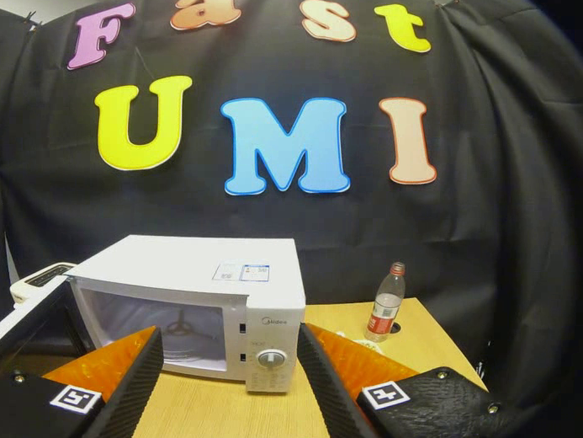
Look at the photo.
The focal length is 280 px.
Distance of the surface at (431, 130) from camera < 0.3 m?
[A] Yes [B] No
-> B
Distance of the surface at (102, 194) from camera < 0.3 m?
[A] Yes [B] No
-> B
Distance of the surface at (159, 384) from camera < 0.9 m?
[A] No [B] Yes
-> B
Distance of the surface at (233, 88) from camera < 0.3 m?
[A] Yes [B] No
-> B
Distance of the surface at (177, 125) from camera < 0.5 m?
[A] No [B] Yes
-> A
